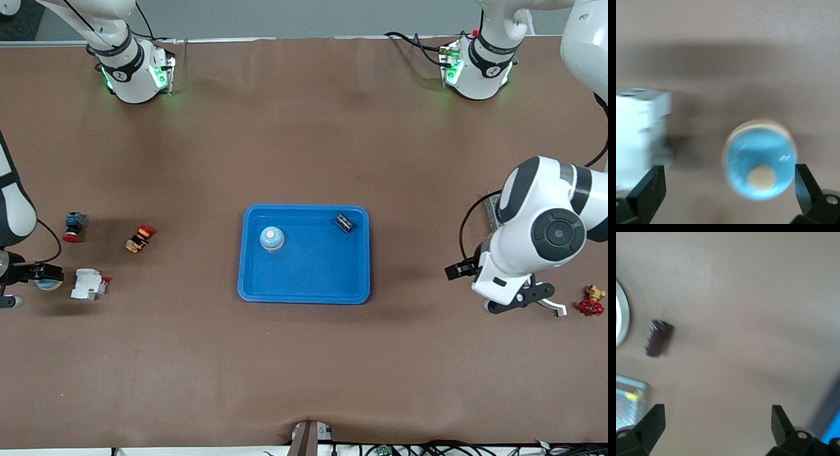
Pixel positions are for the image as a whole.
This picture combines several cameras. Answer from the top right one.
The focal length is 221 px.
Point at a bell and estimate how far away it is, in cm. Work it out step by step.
Location: (760, 158)
Edge pixels: (759, 119), (759, 200)
Span in pixels = 200 - 119 = 81 px
Real span ~ 6.6 cm
Distance from the camera = focal length * real span / span in pixels = 221 * 6.6 / 81 = 18.0 cm
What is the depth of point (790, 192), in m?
0.21
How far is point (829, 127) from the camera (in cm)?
19.8
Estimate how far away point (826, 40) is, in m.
0.18
